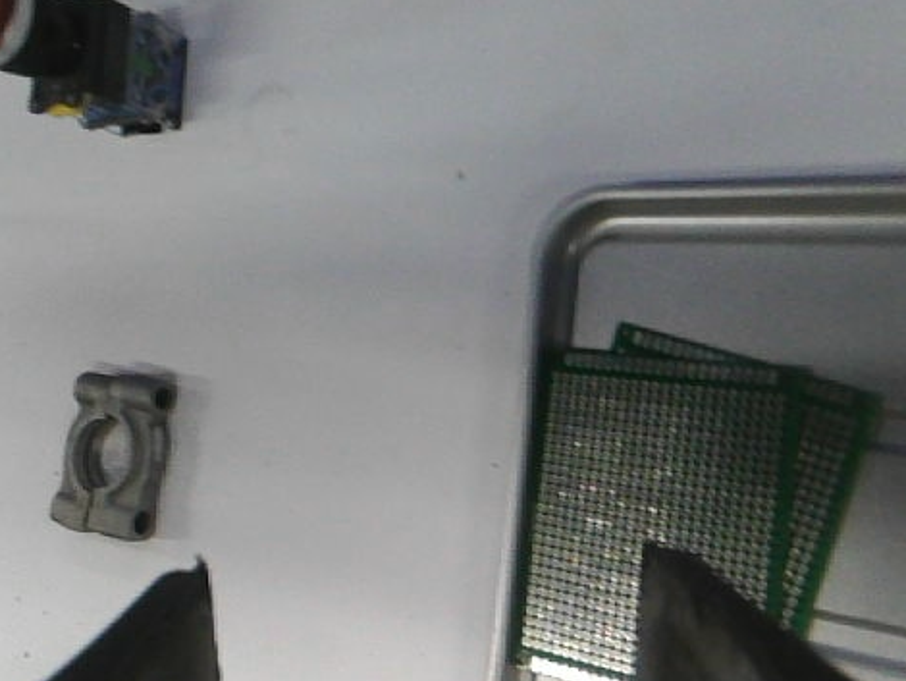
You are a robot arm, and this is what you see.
The silver metal tray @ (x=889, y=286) lies ahead of the gripper tips, along the gripper axis, by 99mm.
Aligning the TCP with the silver metal tray requires a shift to the right.
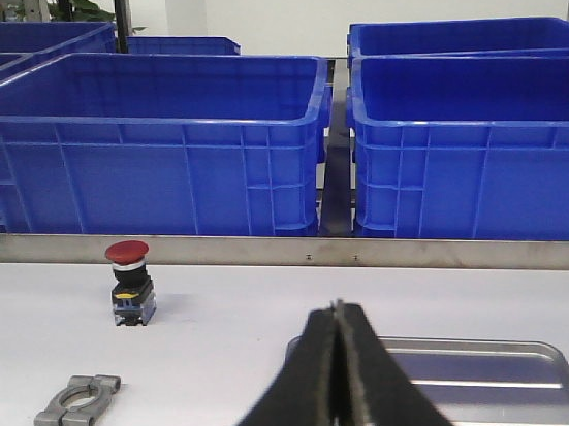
The silver metal tray @ (x=512, y=395) lies ahead of the gripper tips, along the gripper axis, by 223mm.
Aligning the TCP with the grey metal clamp block requires a shift to the left.
